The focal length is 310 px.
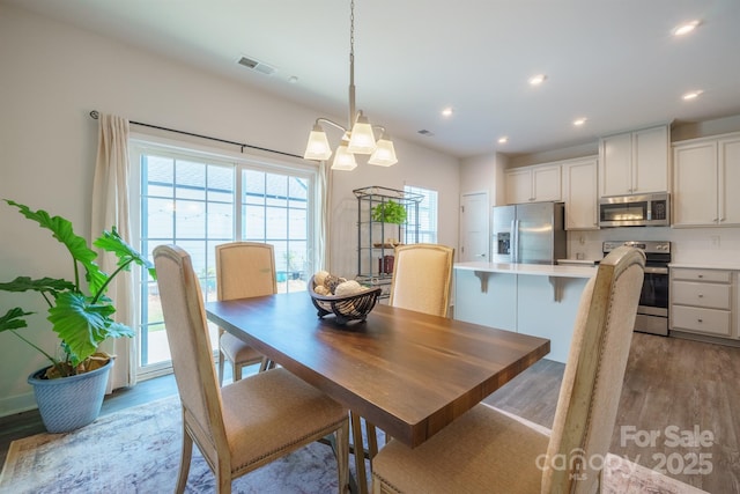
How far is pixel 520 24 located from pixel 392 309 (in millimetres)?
2170

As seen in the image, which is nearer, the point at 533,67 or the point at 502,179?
the point at 533,67

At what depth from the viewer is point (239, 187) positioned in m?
3.12

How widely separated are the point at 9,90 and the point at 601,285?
3.34 m

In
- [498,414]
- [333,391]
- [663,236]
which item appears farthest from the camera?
[663,236]

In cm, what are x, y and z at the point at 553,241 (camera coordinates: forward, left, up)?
(463, -270, 9)

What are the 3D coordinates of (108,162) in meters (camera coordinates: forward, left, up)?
(2.32, 1.93, 0.62)

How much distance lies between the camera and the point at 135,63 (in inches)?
98.3

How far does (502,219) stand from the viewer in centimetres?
514

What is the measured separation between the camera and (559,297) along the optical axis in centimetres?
286

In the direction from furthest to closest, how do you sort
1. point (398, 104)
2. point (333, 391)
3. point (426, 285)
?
point (398, 104)
point (426, 285)
point (333, 391)

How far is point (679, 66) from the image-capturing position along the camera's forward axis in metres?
2.70

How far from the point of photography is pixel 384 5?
79.3 inches

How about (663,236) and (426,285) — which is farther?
(663,236)

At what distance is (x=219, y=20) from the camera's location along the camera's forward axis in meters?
2.16

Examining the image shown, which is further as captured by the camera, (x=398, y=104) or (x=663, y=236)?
(x=663, y=236)

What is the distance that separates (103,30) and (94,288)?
6.16 ft

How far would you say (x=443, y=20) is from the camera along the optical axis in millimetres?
2166

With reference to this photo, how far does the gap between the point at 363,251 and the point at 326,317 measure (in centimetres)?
264

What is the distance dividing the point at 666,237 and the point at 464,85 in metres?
3.60

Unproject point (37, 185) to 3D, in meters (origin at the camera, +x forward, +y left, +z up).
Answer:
(2.15, 2.28, 0.42)

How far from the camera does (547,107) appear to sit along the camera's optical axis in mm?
3551

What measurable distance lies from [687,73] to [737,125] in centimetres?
184
